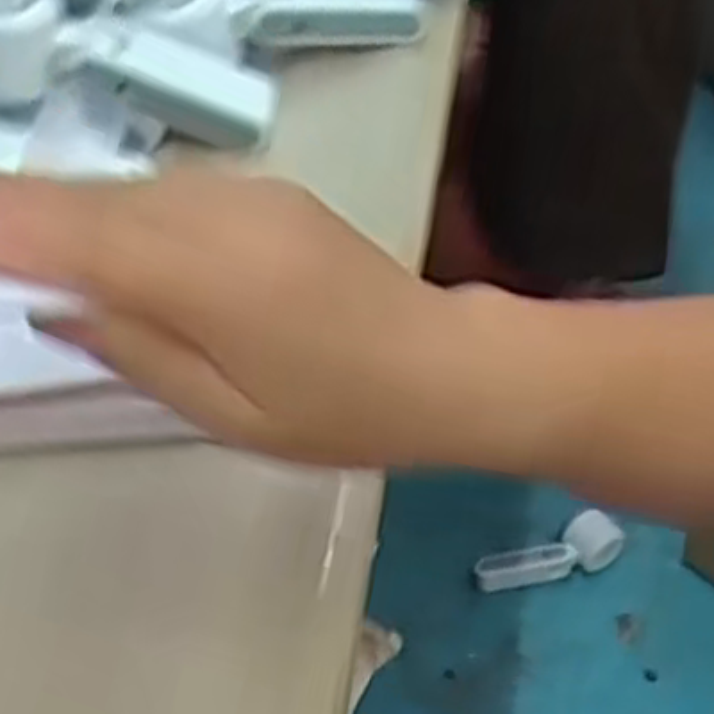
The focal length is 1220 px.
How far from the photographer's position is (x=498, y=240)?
54.09 inches

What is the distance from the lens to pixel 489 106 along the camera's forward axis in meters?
1.185

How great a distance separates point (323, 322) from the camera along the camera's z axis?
1.015 feet

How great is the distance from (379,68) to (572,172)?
0.621 meters

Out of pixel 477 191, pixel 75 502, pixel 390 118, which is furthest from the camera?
pixel 477 191

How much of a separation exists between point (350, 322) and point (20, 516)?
0.781 feet

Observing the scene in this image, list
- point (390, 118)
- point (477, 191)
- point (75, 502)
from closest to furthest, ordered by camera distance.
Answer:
1. point (75, 502)
2. point (390, 118)
3. point (477, 191)

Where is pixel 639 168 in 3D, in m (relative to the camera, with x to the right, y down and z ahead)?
(0.307, -0.202, 1.330)

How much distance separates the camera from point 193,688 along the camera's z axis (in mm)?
492

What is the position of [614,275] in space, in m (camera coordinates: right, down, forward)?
(0.310, -0.096, 1.462)

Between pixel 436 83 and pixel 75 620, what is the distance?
1.242ft

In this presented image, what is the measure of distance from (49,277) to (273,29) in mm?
439

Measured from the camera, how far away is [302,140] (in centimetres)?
65.5

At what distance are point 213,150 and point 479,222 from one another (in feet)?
2.403

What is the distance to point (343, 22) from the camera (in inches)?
27.65

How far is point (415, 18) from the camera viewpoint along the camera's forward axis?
724 millimetres

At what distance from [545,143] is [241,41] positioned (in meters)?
0.606

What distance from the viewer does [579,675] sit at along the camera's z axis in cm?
123.8

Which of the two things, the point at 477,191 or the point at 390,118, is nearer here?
the point at 390,118

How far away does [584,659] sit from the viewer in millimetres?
1246

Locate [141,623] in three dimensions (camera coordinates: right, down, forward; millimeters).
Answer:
(-87, 109, 494)
